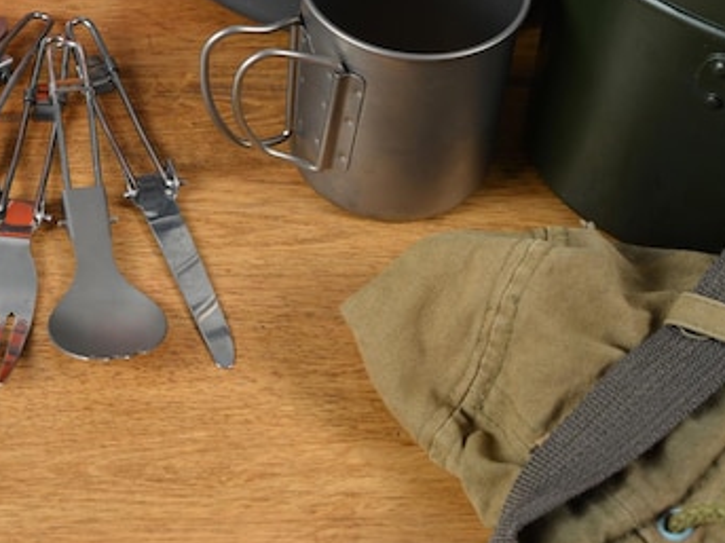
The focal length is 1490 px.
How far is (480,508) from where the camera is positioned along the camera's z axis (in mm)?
562

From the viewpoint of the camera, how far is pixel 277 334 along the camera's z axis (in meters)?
0.63

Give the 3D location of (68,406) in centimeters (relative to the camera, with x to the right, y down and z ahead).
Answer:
(-12, 5, 59)

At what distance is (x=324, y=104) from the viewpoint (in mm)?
629

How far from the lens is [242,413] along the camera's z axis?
23.6 inches

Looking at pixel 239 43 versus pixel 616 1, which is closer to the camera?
pixel 616 1

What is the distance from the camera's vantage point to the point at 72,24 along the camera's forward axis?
0.72 metres

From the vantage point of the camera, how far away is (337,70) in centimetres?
61

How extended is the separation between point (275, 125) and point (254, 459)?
191mm

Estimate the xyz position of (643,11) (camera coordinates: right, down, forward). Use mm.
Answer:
(111, -103, 591)

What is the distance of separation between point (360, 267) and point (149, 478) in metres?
0.14

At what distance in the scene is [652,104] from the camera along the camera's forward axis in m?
0.61

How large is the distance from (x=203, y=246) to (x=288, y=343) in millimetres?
65

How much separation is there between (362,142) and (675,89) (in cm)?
13

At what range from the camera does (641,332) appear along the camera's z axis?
0.58 meters

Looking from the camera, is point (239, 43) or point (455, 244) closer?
point (455, 244)

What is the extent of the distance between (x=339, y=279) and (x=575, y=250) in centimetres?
12

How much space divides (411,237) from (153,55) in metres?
0.17

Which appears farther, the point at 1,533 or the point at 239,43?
the point at 239,43

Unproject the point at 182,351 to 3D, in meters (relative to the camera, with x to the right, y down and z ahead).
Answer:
(-0.07, 0.03, 0.62)

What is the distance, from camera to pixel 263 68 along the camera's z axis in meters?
0.74
